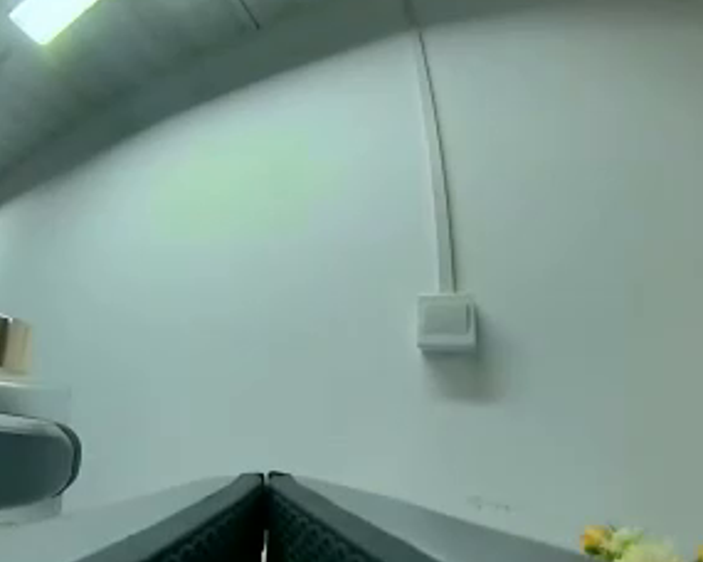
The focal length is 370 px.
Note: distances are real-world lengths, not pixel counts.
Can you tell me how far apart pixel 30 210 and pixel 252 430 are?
176.4cm

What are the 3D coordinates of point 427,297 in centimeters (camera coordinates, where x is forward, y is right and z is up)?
(60.9, 12.3, -2.6)

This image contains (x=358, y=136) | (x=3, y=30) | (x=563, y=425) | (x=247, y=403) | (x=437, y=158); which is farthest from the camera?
(x=3, y=30)

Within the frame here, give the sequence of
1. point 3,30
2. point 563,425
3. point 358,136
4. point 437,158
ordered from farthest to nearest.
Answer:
point 3,30
point 358,136
point 437,158
point 563,425

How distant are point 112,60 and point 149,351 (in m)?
1.475

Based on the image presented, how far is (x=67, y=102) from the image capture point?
5.005 ft

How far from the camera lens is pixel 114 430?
0.748m

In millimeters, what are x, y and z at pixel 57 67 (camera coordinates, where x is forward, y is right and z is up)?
(1327, -1396, 1086)

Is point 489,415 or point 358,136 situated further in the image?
point 358,136

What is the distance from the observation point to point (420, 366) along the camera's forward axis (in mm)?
614

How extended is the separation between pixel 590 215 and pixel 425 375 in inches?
15.94

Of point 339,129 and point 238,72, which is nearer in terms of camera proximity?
point 339,129

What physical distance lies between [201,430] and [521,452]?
0.579 m

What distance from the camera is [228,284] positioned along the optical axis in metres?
0.812

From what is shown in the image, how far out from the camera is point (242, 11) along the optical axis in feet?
4.089

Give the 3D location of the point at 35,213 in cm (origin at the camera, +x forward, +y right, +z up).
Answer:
(140.6, -153.1, 34.6)

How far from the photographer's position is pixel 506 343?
588 millimetres

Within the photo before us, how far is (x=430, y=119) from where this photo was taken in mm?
822

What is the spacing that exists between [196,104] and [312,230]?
2.712 ft

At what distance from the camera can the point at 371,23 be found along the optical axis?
106.3 centimetres

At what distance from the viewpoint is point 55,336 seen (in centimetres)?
96.6

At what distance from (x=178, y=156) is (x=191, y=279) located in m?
0.512

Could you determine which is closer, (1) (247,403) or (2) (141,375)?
(1) (247,403)
